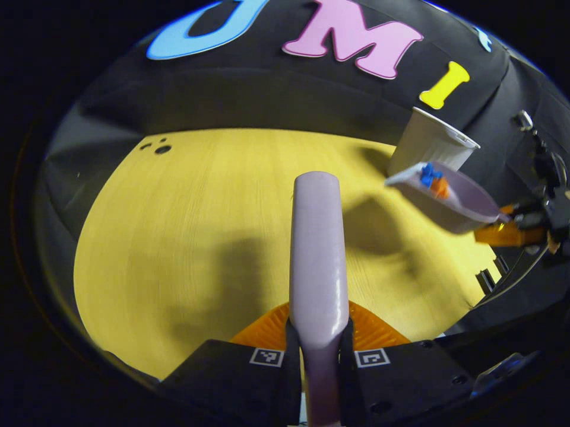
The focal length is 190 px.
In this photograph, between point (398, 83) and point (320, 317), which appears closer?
point (320, 317)

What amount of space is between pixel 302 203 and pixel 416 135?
0.449 meters

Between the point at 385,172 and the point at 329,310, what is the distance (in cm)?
58.7

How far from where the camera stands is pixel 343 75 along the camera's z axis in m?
0.405

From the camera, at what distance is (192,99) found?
0.427 meters

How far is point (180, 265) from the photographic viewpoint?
0.892ft

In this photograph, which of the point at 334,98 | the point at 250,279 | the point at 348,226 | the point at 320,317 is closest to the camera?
the point at 320,317

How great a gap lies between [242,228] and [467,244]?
62.7cm

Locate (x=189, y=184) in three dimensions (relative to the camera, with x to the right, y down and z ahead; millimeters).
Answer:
(-230, -79, 410)

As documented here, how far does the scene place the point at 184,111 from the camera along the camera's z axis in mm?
456

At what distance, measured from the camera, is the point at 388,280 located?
0.956 ft

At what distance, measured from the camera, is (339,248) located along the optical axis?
0.378ft

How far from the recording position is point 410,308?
0.811 ft

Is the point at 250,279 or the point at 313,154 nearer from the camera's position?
the point at 250,279

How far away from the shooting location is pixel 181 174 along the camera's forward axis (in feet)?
1.424

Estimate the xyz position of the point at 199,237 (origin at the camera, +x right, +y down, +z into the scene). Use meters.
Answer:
(-0.155, 0.047, 0.317)

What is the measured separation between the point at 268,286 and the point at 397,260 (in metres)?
0.258

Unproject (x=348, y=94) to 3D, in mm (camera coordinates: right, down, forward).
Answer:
(182, -439, 474)

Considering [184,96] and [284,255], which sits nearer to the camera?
[284,255]

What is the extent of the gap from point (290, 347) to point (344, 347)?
0.090ft

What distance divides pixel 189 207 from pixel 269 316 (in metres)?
0.327

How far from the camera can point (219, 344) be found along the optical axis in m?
0.068

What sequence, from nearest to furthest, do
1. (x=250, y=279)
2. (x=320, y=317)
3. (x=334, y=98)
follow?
(x=320, y=317) < (x=250, y=279) < (x=334, y=98)
